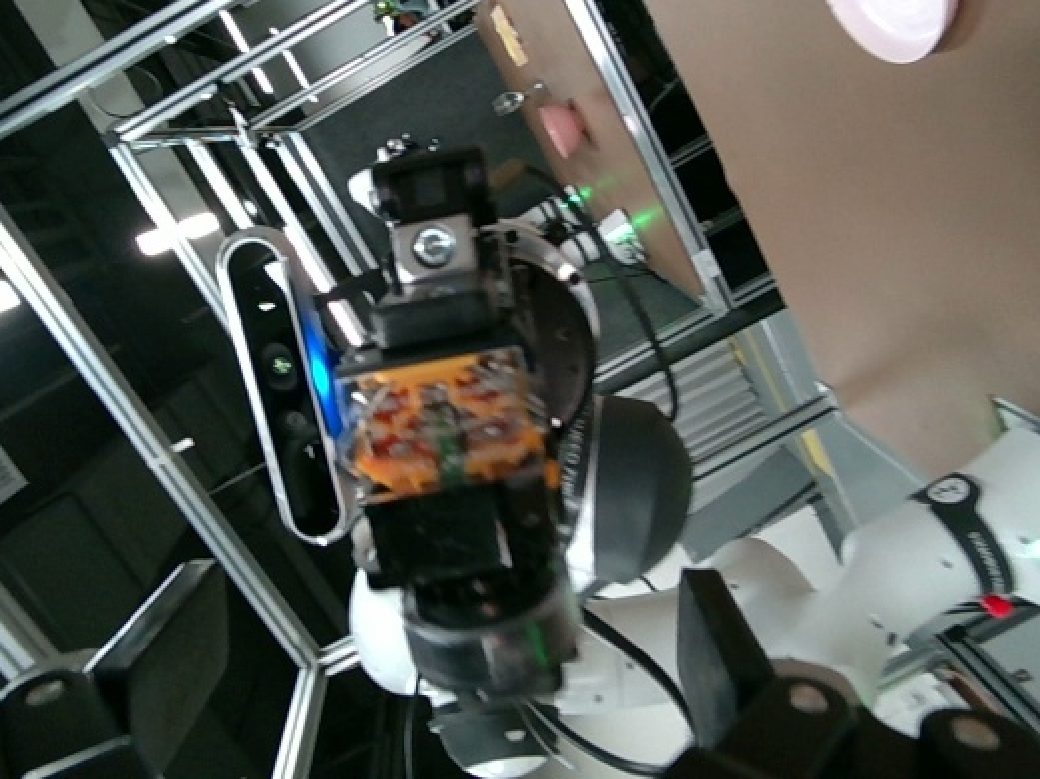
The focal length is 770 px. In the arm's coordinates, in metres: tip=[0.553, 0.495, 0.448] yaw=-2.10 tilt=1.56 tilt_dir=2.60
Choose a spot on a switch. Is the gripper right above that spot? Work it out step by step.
Switch: pixel (439, 417)
Where the gripper would land: right of the image
Gap right in the image ~ -0.040 m
Gap up in the image ~ 0.030 m
Image right, in the arm's axes = (cos(yaw), sin(yaw)) = (cos(-2.10), sin(-2.10)) = (-0.505, -0.863)
Image up, in the arm's axes = (-sin(yaw), cos(yaw)) = (0.863, -0.505)
Move = gap right * image right + gap up * image up = -0.040 * (-0.505, -0.863) + 0.030 * (0.863, -0.505) = (0.046, 0.019) m
Goal = tip + move = (0.553, 0.495) + (0.046, 0.019) = (0.599, 0.514) m
Distance to move = sqrt(0.046**2 + 0.019**2) = 0.050 m
Lined up (within 0.02 m)? 0.050 >= 0.02, so no
